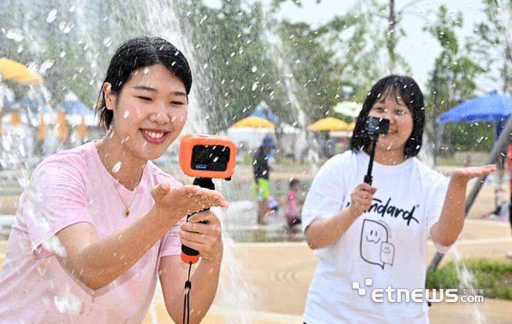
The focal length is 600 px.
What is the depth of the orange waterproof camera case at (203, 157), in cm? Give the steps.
Edges: (178, 157), (236, 157)
Actual size ≈ 14.1 cm
Size in the image = 236 - 178 = 58 px
Distance = focal length × actual size / size in the image = 600 × 14.1 / 58 = 145.9 cm
